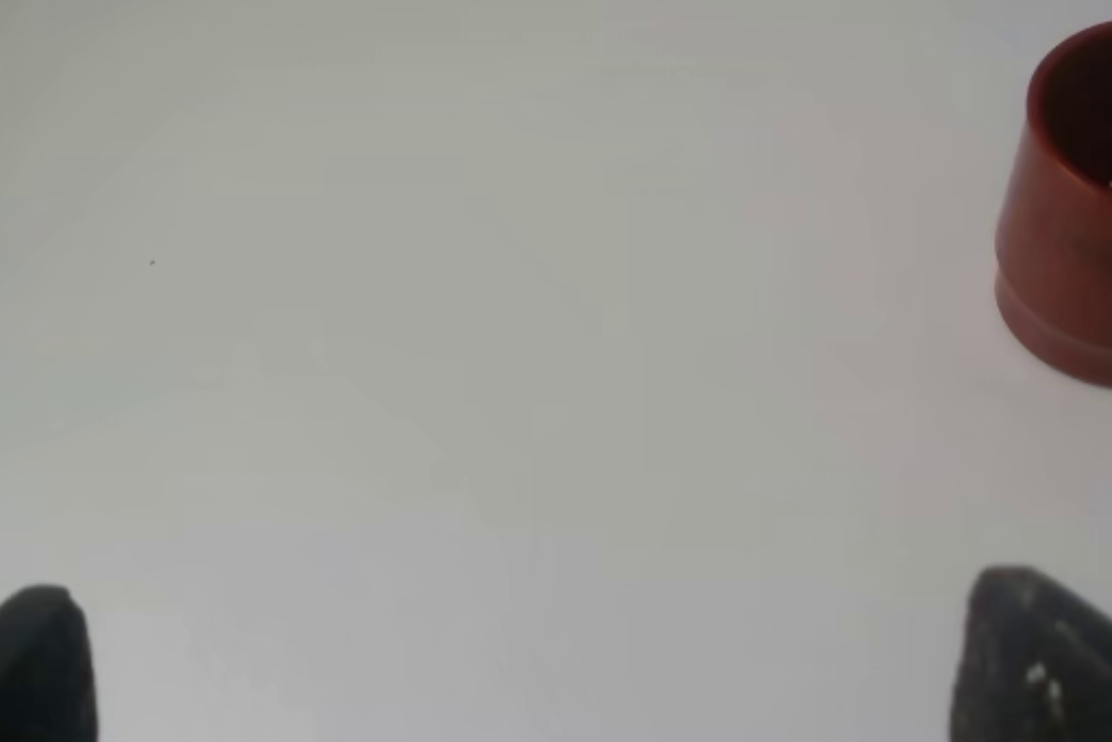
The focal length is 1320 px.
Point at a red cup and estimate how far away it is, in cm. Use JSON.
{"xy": [1089, 203], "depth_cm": 37.1}
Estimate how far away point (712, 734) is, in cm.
36.8
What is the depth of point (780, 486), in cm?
41.4
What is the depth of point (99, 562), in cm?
42.5
